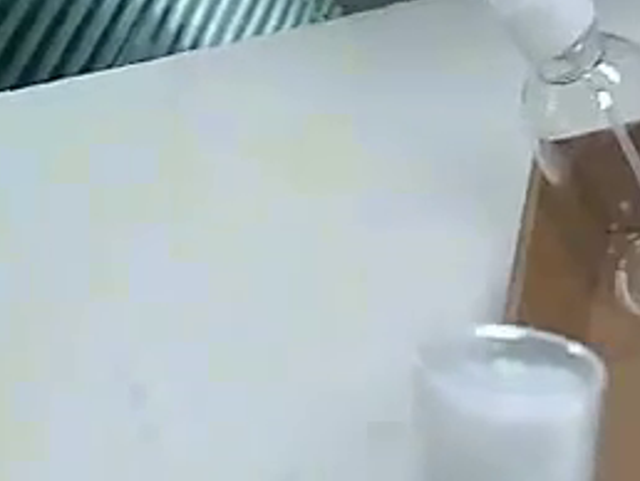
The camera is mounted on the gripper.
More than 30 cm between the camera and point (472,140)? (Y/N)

Y

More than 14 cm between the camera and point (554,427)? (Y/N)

N

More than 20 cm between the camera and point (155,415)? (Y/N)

Y

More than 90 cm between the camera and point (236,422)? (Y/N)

N

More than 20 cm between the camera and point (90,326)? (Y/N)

Y

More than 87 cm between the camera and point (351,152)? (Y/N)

N

